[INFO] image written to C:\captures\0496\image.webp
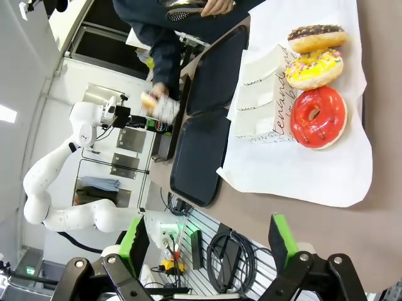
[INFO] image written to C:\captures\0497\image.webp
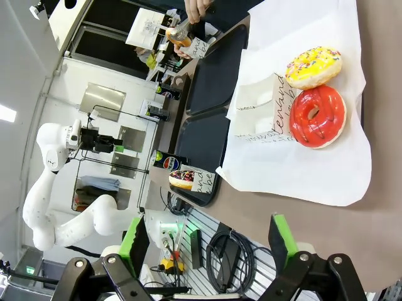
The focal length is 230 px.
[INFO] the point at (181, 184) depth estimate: 0.56 meters
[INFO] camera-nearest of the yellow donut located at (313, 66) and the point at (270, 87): The yellow donut located at (313, 66)
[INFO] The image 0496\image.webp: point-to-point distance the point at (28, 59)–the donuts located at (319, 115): 3.09 meters
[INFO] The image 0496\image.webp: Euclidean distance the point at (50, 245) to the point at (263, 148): 4.67 meters
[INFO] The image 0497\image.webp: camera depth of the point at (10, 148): 2.35 meters
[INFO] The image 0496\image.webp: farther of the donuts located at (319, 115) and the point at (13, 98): The point at (13, 98)
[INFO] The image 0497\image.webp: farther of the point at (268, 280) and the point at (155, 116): The point at (155, 116)
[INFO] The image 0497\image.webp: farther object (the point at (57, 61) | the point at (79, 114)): The point at (79, 114)
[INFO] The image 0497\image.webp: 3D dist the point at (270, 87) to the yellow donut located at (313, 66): 0.10 meters
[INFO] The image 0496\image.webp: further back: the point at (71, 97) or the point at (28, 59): The point at (71, 97)
